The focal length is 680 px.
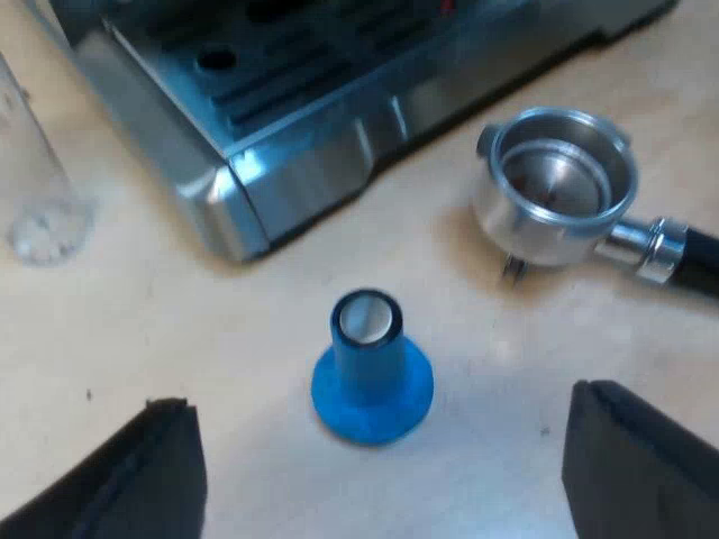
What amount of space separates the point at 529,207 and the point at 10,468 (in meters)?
0.23

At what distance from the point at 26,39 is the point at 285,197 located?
23.8cm

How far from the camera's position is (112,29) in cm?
33.5

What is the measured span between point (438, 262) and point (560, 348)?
68 millimetres

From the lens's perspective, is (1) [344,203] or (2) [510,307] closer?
(2) [510,307]

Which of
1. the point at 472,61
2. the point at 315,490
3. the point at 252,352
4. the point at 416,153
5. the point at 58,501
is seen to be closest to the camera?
the point at 58,501

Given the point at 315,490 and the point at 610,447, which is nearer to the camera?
the point at 610,447

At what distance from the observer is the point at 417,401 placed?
27.3 cm

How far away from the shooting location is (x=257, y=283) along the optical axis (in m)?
0.32

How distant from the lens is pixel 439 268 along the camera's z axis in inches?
12.64

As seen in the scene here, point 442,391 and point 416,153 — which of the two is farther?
point 416,153

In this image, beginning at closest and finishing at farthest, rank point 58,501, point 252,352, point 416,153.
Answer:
point 58,501
point 252,352
point 416,153

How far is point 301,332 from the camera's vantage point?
0.31 metres

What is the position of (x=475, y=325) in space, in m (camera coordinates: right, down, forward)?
(0.048, 0.017, 0.305)

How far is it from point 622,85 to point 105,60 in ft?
0.89

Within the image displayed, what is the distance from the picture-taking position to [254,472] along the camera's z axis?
10.78 inches

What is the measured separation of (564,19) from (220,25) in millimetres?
173

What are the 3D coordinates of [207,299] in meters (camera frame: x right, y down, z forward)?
(-0.075, 0.006, 0.317)

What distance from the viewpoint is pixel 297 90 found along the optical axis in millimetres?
308

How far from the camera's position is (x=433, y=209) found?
0.34 meters

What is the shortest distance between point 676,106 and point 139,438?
1.177 ft

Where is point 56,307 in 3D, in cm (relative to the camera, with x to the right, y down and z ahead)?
(-14.4, 1.0, 31.7)

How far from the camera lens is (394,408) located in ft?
0.88
